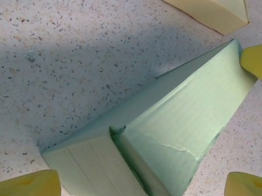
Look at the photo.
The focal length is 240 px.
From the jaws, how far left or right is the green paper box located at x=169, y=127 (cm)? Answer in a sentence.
Lining my fingers up with the green paper box located at x=169, y=127 takes a sideways move of 1.3 cm to the right.
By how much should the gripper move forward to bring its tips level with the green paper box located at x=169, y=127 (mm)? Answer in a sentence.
Ignoring sideways offset, the green paper box located at x=169, y=127 is ahead of the fingertips along the gripper's axis by 31 mm.
